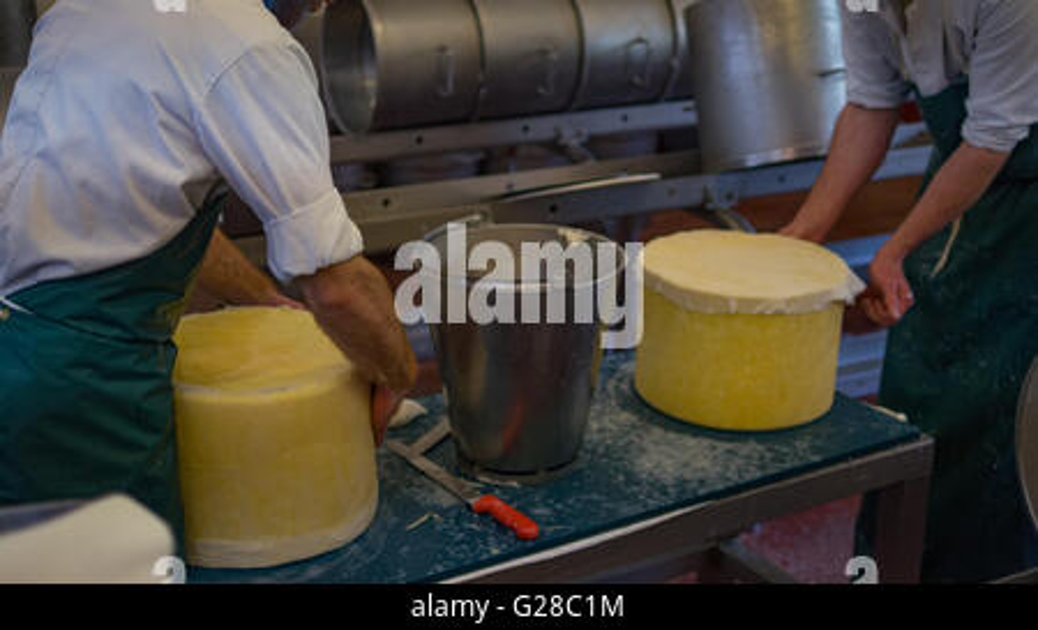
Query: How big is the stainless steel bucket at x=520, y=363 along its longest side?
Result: It's 0.36 m long.
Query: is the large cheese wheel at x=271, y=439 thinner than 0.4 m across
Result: yes
